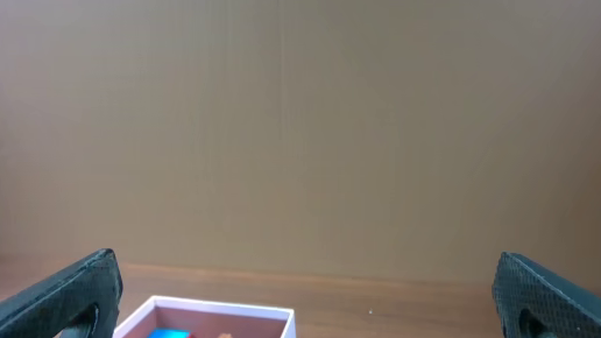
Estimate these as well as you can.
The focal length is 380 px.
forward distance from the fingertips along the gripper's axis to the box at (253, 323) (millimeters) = 238
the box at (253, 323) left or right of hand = left
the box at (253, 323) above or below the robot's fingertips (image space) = below
